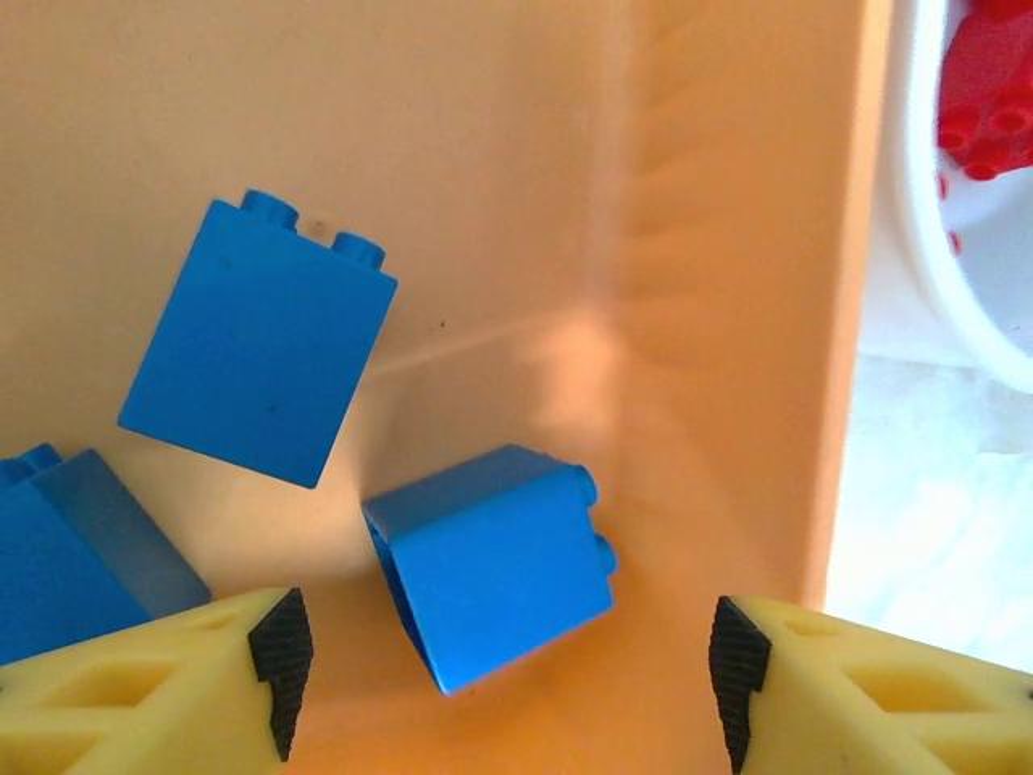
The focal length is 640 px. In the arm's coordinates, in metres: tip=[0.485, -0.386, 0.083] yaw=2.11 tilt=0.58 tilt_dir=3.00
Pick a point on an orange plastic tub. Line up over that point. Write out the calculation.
Orange plastic tub: at (727, 242)
Going straight down, the gripper lands at: (461, 578)
Offset right in the image ~ 0.057 m
Offset up in the image ~ 0.065 m
Image right, in the arm's axes = (cos(yaw), sin(yaw)) = (cos(2.11), sin(2.11)) = (-0.513, 0.858)
Image up, in the arm's axes = (-sin(yaw), cos(yaw)) = (-0.858, -0.513)
Move = offset right * image right + offset up * image up = 0.057 * (-0.513, 0.858) + 0.065 * (-0.858, -0.513) = (-0.085, 0.016) m
Goal = tip + move = (0.485, -0.386) + (-0.085, 0.016) = (0.400, -0.370) m
Length of the move = sqrt((-0.085)**2 + 0.016**2) = 0.086 m
Lined up before the move (within 0.02 m)? 0.086 >= 0.02, so no
